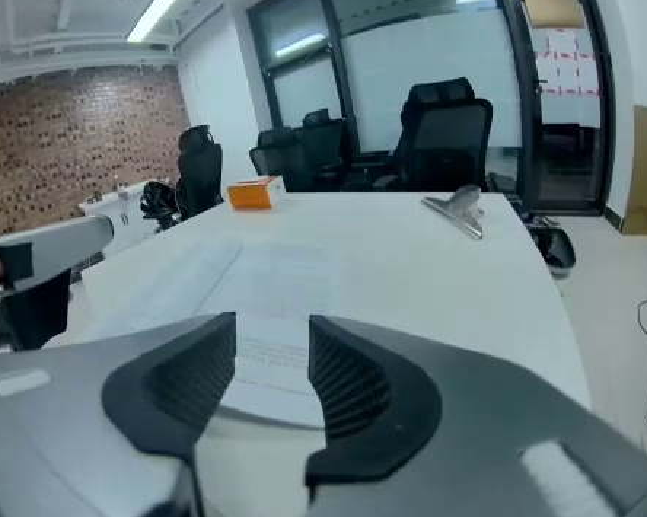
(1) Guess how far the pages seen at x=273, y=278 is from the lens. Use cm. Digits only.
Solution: 28.8
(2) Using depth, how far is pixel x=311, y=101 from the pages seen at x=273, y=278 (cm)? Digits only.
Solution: 233.9
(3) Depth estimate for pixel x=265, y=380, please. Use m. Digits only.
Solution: 0.171
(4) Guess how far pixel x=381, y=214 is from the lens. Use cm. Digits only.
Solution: 42.6
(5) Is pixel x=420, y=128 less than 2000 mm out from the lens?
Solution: yes
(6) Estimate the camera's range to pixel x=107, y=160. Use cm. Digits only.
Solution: 155.0
